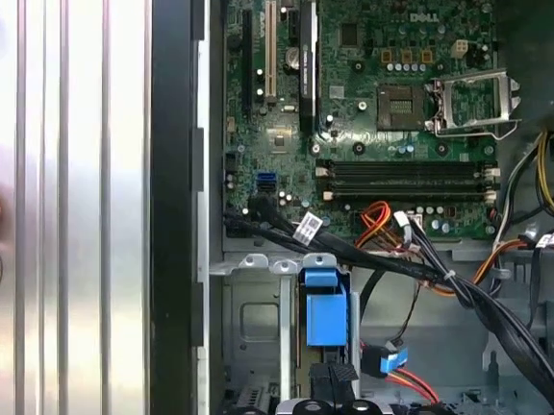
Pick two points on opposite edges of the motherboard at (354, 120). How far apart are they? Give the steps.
Physical span ~ 24.3 cm
Endpoints: (226, 120), (508, 120)
Span in the image = 508 - 226 = 282 px
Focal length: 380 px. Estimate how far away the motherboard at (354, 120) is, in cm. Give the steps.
Distance = focal length * physical span / span in the image = 380 * 24.3 / 282 = 32.7 cm
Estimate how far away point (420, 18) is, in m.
0.35
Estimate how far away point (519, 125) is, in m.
0.32
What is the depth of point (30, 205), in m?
0.36
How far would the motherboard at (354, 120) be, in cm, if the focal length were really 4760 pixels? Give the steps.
Distance = focal length * physical span / span in the image = 4760 * 24.3 / 282 = 410.2 cm
